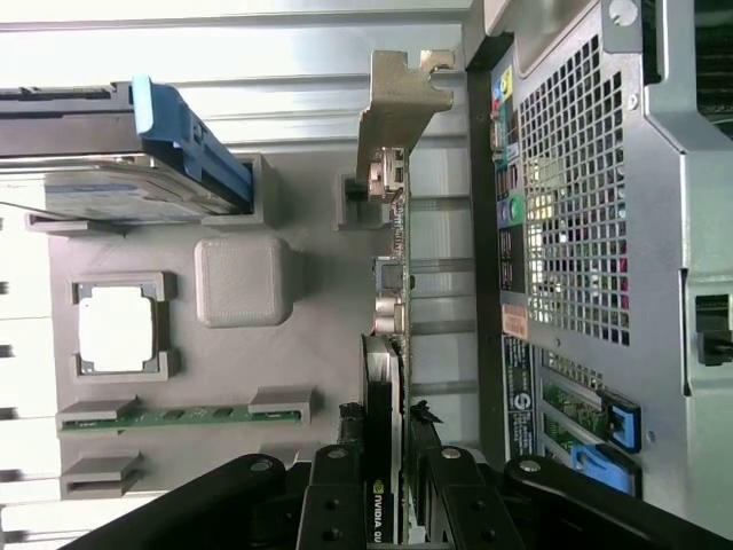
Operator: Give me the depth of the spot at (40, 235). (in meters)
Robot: 0.286 m
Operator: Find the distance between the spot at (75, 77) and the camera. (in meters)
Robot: 0.284 m
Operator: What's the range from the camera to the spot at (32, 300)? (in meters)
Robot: 0.287 m
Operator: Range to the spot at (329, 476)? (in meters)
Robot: 0.094 m
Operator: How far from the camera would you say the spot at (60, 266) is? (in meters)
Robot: 0.278 m
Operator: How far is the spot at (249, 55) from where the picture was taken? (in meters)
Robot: 0.286 m
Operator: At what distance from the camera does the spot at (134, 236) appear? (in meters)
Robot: 0.278 m
